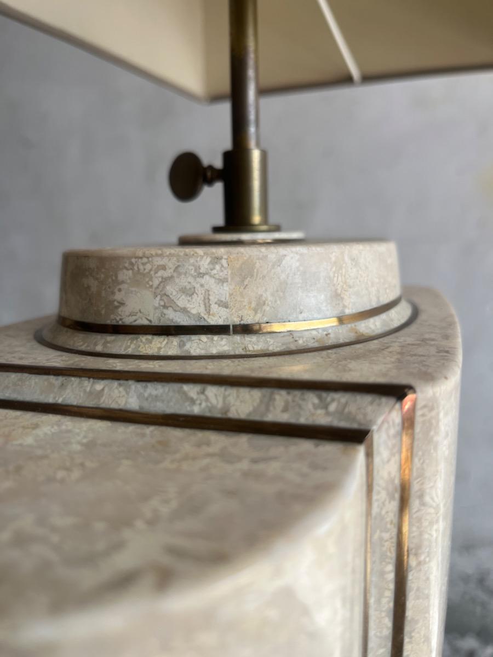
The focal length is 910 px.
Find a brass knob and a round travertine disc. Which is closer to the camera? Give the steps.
Brass knob: pixel (191, 176), depth ≈ 40.0 cm
Round travertine disc: pixel (226, 299), depth ≈ 31.4 cm
Compare the depths: 31.4 < 40.0
Closer: round travertine disc
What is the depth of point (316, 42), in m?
0.43
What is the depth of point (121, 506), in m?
0.23
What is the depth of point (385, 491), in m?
0.27
